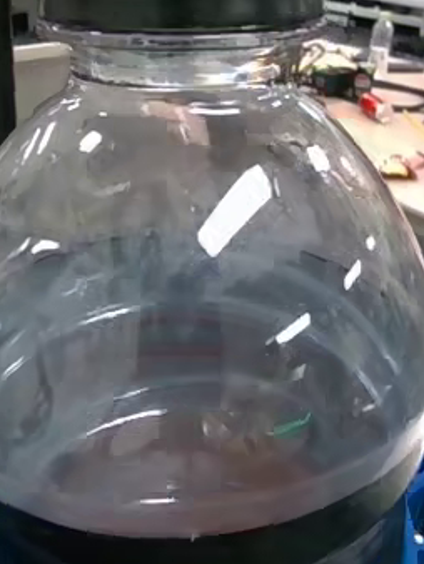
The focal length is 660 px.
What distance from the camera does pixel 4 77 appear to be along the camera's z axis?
538 mm

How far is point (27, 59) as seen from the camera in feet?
4.854

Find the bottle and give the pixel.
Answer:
(184, 326)

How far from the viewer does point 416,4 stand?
5.647m

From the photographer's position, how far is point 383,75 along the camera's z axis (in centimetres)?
210.8
